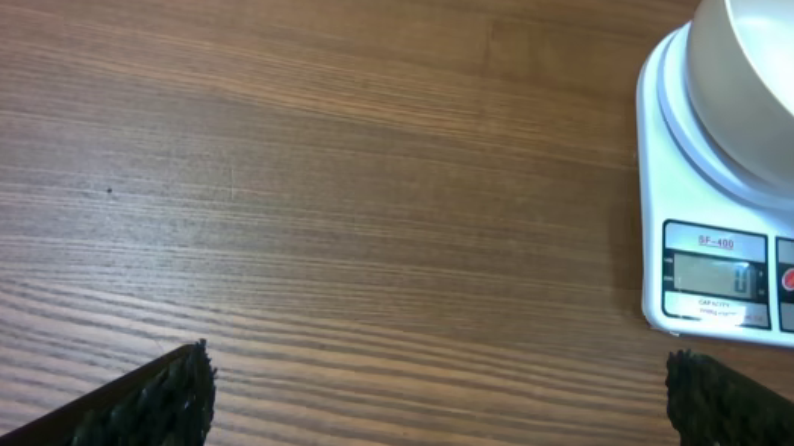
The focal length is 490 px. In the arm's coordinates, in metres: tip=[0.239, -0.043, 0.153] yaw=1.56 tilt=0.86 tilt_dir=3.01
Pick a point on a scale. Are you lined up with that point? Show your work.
Scale: pixel (762, 261)
Going straight down, the gripper lands at: (403, 393)
Gap right in the image ~ 0.205 m
Gap up in the image ~ 0.073 m
Image right, in the arm's axes = (cos(yaw), sin(yaw)) = (cos(1.56), sin(1.56)) = (0.011, 1.000)
Image up, in the arm's axes = (-sin(yaw), cos(yaw)) = (-1.000, 0.011)
Move = gap right * image right + gap up * image up = 0.205 * (0.011, 1.000) + 0.073 * (-1.000, 0.011) = (-0.071, 0.206) m
Goal = tip + move = (0.239, -0.043) + (-0.071, 0.206) = (0.168, 0.163) m
Length of the move = sqrt((-0.071)**2 + 0.206**2) = 0.218 m
Lined up (within 0.02 m)? 0.218 >= 0.02, so no
